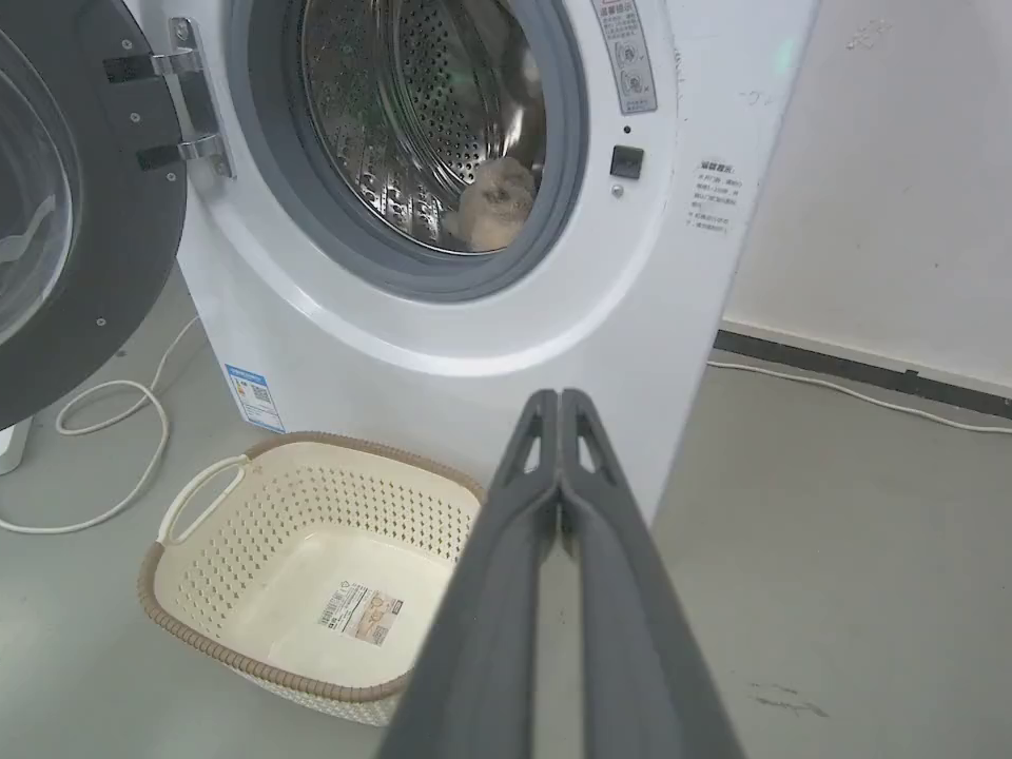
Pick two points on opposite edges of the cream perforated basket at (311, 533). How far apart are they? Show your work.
True size ≈ 25.5 cm
Edges: (250, 679), (352, 438)
Size in pixels = √((352 − 250)² + (679 − 438)²) = 262 px
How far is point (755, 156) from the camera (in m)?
0.333
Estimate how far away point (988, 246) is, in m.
0.768
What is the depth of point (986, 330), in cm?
83.5
